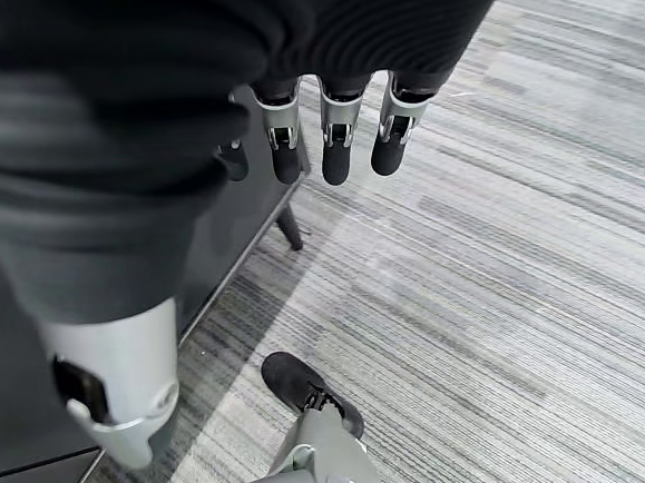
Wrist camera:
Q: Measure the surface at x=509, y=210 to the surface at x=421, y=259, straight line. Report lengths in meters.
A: 0.185 meters
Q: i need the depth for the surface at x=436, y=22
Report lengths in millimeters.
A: 72 millimeters
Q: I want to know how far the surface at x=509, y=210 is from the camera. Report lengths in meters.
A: 0.662 meters
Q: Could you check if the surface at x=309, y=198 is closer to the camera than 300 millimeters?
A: no
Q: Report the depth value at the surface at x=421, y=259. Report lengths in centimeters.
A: 64.5 centimeters
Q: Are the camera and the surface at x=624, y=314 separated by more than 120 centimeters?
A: no
